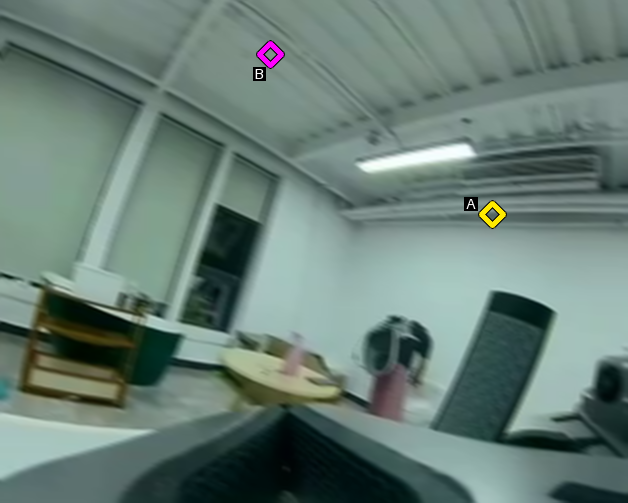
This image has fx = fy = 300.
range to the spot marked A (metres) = 3.1
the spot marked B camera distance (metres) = 2.1
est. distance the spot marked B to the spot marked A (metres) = 2.7
